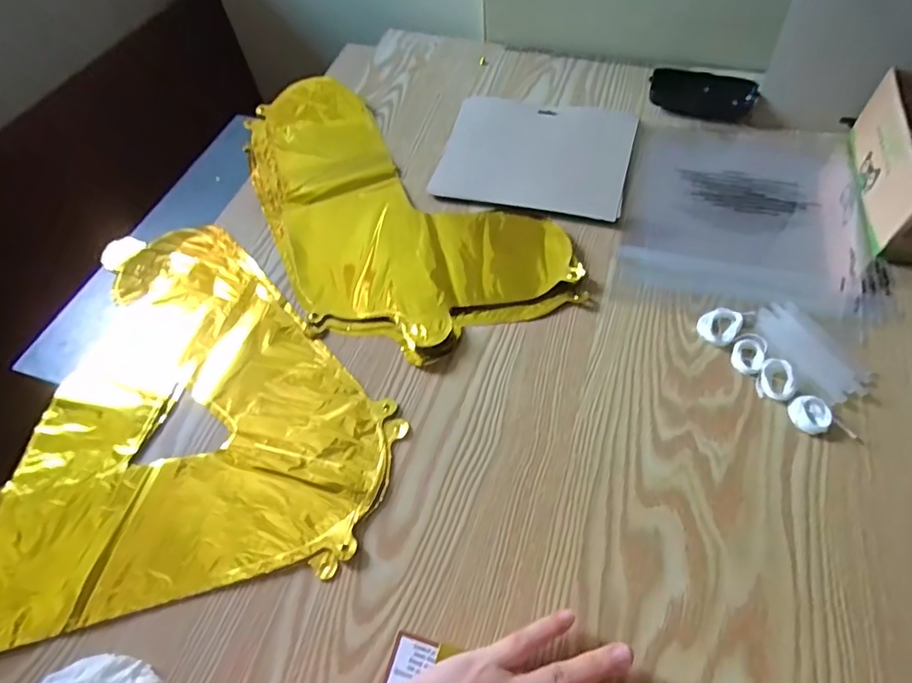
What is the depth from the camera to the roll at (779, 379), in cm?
39.4
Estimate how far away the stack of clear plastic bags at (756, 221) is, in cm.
51.7
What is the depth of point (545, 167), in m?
0.56
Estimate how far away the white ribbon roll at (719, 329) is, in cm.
43.0
